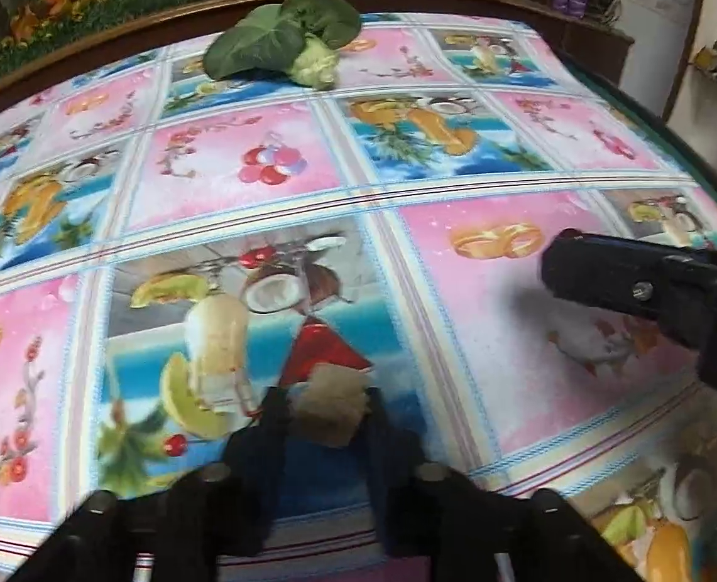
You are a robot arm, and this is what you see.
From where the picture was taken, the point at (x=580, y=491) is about 0.107 m away.
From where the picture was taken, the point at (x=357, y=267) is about 0.166 m away.
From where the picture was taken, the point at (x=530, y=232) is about 0.185 m away.
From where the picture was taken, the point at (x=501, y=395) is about 0.131 m away.
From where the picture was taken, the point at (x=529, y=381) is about 0.135 m away.
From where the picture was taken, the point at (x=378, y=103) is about 0.272 m away.
